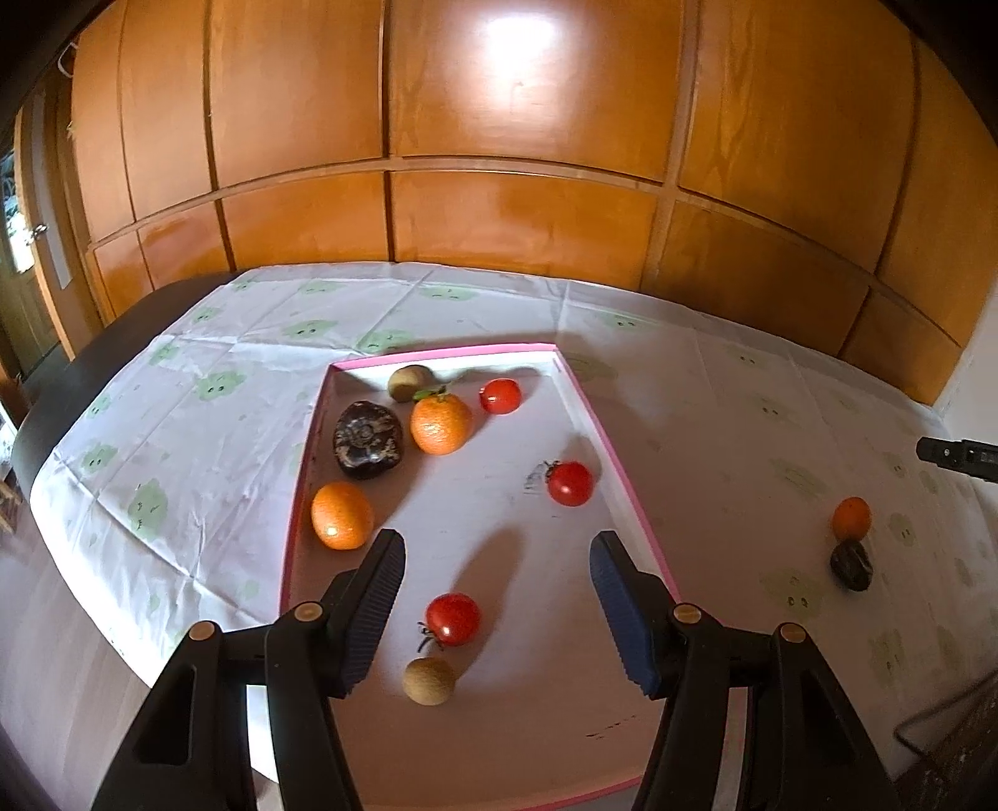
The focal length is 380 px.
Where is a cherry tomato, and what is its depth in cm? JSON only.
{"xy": [500, 395], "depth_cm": 27.8}
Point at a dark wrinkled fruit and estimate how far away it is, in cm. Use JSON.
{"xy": [368, 432], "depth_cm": 23.5}
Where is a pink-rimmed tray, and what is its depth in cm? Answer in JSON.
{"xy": [546, 722], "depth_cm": 14.4}
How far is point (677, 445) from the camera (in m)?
0.285
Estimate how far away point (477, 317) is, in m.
0.403
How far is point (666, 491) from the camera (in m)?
0.251
